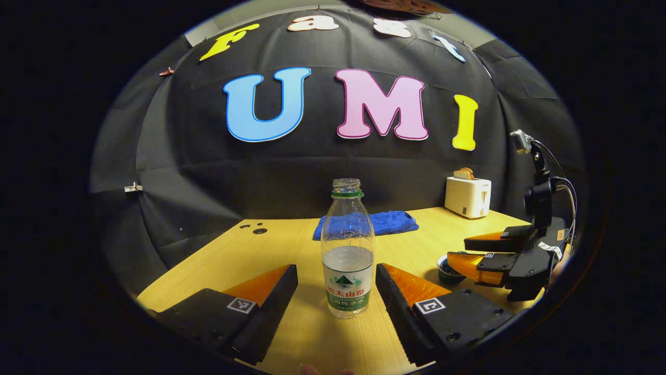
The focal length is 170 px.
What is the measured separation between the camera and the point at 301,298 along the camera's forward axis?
221 mm

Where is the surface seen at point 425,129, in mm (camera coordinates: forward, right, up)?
(504, 333, 250)

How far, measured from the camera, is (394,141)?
1.720 feet

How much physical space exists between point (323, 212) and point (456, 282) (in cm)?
47.7

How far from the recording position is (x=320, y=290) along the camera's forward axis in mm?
242

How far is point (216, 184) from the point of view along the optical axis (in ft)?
1.72

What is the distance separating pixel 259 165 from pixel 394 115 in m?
0.50

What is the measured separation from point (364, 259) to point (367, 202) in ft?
1.43

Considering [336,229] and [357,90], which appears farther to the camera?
[357,90]

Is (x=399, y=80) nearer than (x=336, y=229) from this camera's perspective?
No

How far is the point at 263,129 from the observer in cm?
47.7

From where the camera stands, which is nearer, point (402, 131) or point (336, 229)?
point (336, 229)

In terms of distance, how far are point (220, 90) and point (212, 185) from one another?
43.8cm

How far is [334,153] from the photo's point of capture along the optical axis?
52.0 centimetres

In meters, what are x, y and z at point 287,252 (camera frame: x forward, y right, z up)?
(0.374, -0.113, -0.173)

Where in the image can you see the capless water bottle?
(347,250)

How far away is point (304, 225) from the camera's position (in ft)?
1.78

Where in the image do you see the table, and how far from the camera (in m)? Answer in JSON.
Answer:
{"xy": [218, 260], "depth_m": 0.314}

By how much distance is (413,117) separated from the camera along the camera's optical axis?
491 mm
